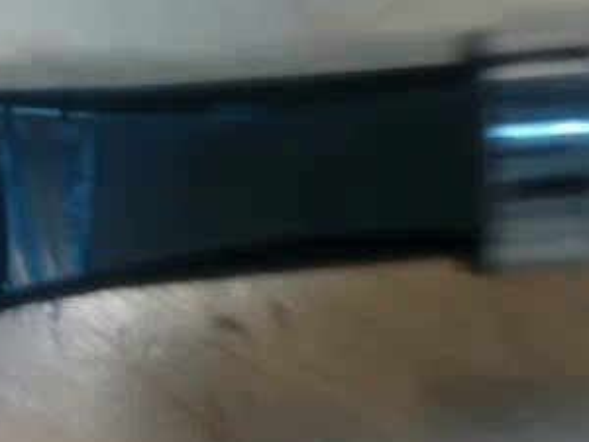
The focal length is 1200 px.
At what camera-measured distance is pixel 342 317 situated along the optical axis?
0.149m

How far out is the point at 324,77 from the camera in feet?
0.424

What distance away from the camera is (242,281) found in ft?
0.492

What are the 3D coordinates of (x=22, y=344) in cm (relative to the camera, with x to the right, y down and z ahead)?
(-3.6, 1.6, 15.6)

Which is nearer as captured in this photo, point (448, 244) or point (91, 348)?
point (448, 244)

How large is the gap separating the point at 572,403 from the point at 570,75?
0.043m

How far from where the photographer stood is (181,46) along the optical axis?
14.6 cm

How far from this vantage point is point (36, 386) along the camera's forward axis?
157 millimetres

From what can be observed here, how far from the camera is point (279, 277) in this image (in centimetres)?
14.9

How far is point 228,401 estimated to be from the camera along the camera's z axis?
0.153 metres

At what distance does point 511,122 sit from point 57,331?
66mm

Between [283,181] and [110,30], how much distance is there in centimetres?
3.5

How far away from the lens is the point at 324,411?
0.152 meters

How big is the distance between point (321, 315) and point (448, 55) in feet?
0.114

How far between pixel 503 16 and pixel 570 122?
0.022m

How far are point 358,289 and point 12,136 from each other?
46mm

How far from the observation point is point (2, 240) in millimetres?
129

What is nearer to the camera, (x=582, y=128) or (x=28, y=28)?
(x=582, y=128)

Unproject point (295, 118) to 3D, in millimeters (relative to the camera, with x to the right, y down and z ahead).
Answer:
(0, -11, 125)

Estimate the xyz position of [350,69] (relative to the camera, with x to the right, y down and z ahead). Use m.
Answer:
(0.007, -0.018, 0.143)

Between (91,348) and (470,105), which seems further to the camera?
(91,348)
